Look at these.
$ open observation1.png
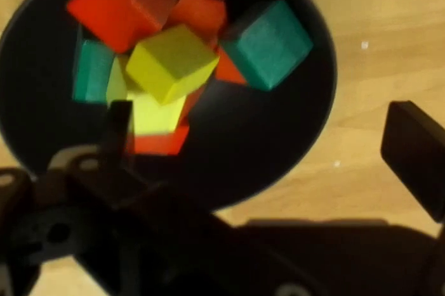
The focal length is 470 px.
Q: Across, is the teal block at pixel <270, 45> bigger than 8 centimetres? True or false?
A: false
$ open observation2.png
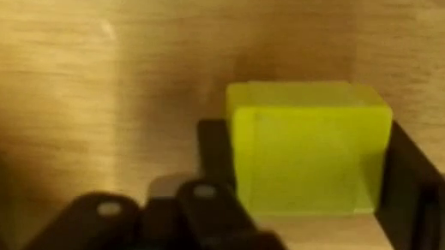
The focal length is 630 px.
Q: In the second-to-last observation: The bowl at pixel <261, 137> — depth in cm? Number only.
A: 28.1
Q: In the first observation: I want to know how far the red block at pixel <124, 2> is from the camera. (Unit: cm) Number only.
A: 21.5
